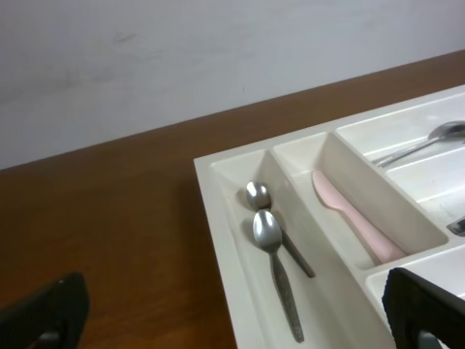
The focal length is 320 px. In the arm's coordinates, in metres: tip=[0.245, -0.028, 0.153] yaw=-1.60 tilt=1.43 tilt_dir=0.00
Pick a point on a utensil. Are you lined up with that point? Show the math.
Utensil: pixel (266, 228)
Spot straight below the gripper: below the picture
Error right in the picture ≈ 0.004 m
Error up in the picture ≈ 0.173 m
Picture right, in the arm's axes = (cos(yaw), sin(yaw)) = (cos(-1.60), sin(-1.60)) = (-0.029, -1.000)
Picture up, in the arm's axes = (-sin(yaw), cos(yaw)) = (1.000, -0.029)
Move = error right · picture right + error up · picture up = 0.004 · (-0.029, -1.000) + 0.173 · (1.000, -0.029) = (0.173, -0.009) m
New position = tip + move = (0.245, -0.028) + (0.173, -0.009) = (0.418, -0.037) m
Length of the move = √(0.173² + (-0.009)²) = 0.173 m
Lined up (within 0.02 m)? 0.173 ≥ 0.02, so no
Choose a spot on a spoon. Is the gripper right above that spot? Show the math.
Spoon: pixel (451, 130)
Spot straight below the gripper: below the picture
Error right in the picture ≈ 0.259 m
Error up in the picture ≈ 0.314 m
Picture right, in the arm's axes = (cos(yaw), sin(yaw)) = (cos(-1.60), sin(-1.60)) = (-0.029, -1.000)
Picture up, in the arm's axes = (-sin(yaw), cos(yaw)) = (1.000, -0.029)
Move = error right · picture right + error up · picture up = 0.259 · (-0.029, -1.000) + 0.314 · (1.000, -0.029) = (0.306, -0.268) m
New position = tip + move = (0.245, -0.028) + (0.306, -0.268) = (0.551, -0.296) m
Length of the move = √(0.306² + (-0.268)²) = 0.407 m
Lined up (within 0.02 m)? 0.407 ≥ 0.02, so no
